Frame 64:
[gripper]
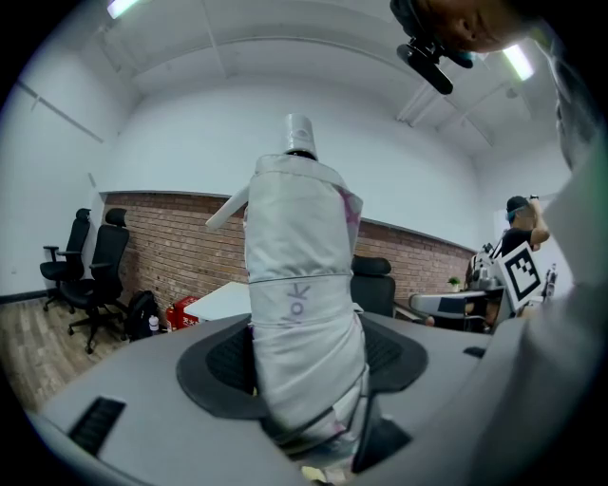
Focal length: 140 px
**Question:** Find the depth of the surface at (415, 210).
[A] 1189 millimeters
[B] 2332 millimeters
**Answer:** A

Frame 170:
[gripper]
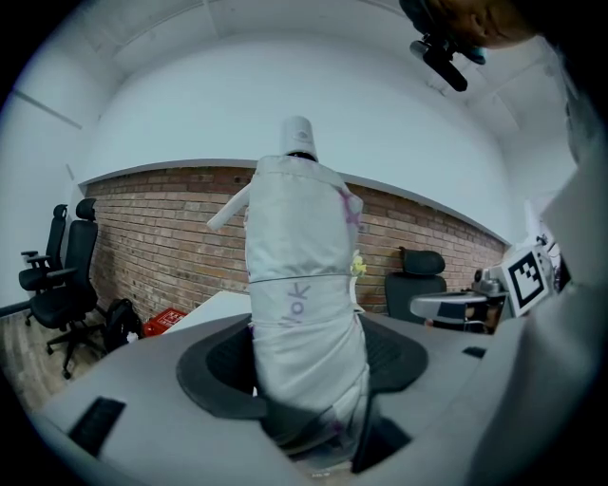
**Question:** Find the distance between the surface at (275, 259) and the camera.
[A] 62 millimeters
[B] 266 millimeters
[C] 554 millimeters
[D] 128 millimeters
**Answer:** A

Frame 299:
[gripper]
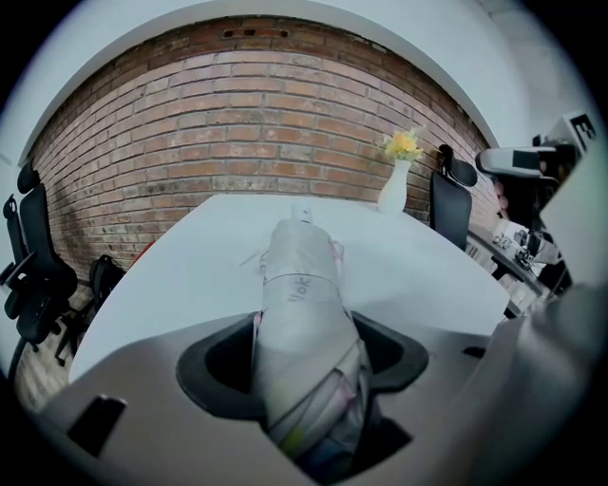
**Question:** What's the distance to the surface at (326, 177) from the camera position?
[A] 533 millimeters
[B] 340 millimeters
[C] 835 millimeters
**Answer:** A

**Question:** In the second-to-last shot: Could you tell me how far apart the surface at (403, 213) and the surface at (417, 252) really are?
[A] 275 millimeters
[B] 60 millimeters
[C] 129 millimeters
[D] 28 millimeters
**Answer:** A

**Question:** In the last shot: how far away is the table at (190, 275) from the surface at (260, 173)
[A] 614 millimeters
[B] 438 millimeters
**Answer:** B

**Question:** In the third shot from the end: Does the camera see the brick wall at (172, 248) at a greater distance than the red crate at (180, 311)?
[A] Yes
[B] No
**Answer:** A

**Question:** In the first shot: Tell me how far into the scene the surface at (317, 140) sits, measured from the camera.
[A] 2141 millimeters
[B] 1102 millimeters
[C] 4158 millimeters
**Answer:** B

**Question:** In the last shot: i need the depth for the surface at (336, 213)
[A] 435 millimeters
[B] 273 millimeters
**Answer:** A

